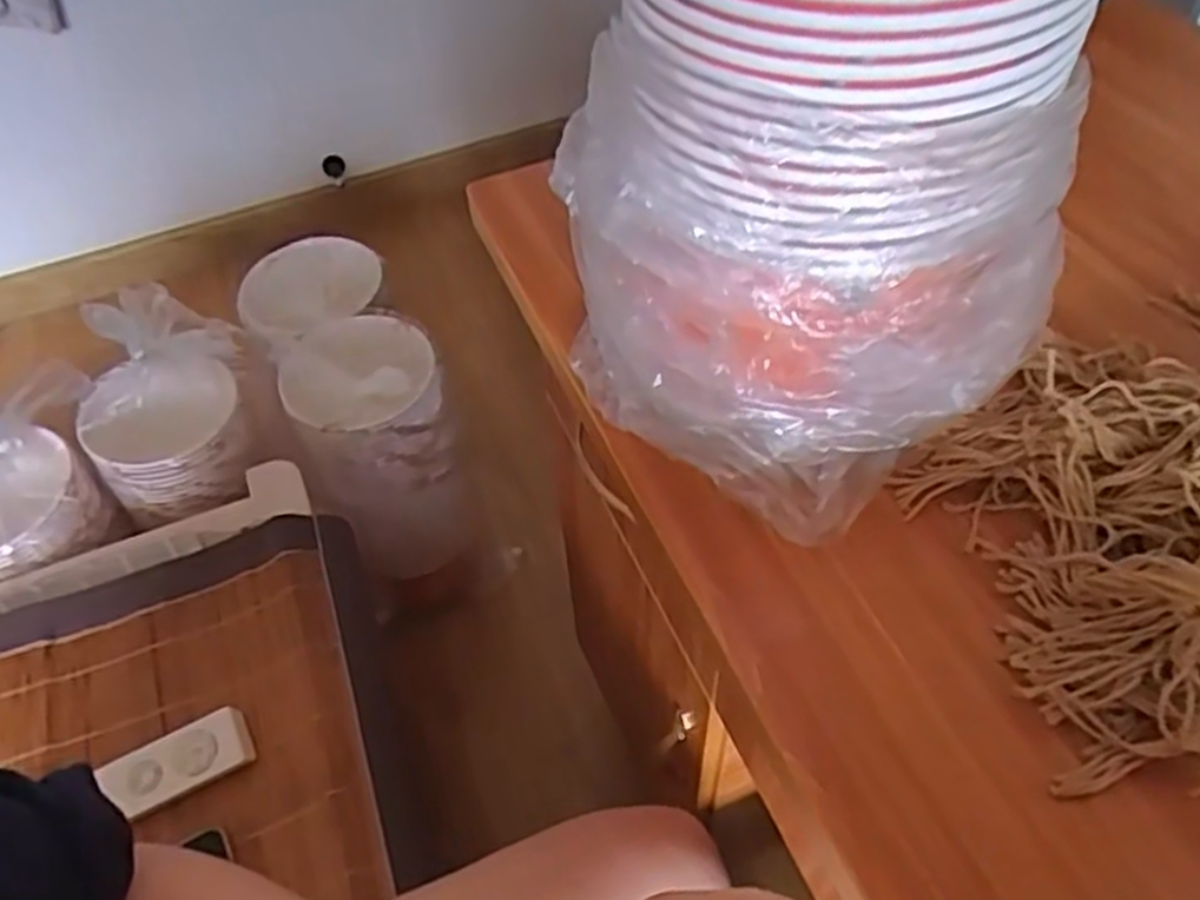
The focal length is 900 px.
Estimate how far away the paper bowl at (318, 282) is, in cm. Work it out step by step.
Edge pixels: (237, 310), (382, 258)
Actual size: about 18.6 cm
Size in the image = sqrt((382 - 237)^2 + (310 - 258)^2) = 154 px
Distance from the camera = focal length * actual size / size in the image = 900 * 18.6 / 154 = 108.7 cm
